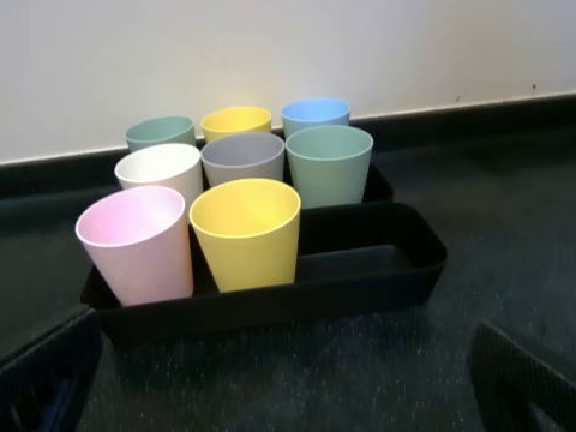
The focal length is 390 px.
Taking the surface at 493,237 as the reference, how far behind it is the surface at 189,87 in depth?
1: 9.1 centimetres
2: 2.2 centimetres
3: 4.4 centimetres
1
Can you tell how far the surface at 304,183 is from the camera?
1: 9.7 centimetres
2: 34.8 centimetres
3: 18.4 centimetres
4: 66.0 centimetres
2
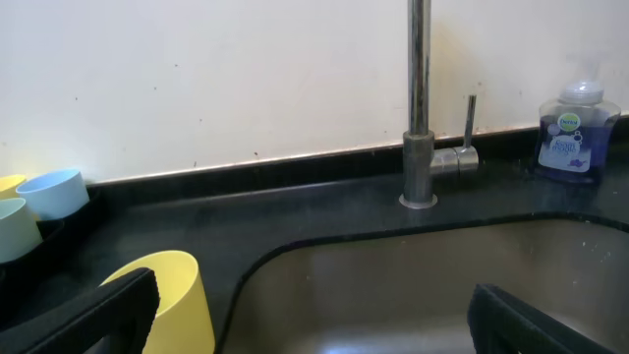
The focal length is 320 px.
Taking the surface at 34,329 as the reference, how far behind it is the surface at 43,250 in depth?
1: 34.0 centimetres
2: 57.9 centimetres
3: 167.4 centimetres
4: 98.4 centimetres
1
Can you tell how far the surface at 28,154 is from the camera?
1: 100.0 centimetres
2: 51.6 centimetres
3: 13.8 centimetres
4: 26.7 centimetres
2
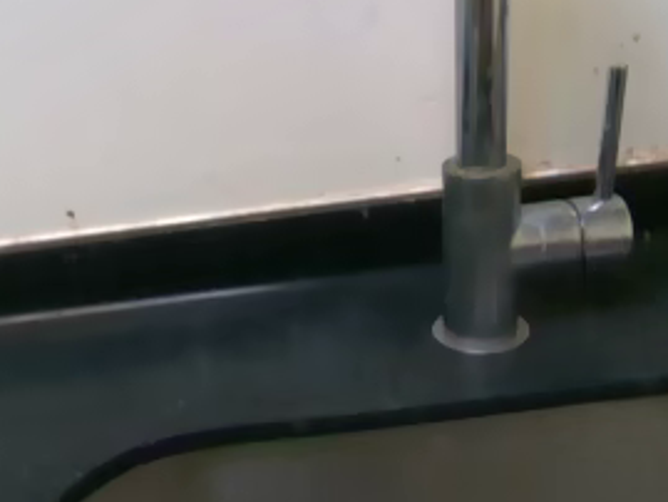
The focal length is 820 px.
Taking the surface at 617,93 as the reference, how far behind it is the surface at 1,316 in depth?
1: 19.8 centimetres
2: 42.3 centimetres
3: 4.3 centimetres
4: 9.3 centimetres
4
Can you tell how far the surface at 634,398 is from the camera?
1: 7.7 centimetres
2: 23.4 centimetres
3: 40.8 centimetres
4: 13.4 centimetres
3
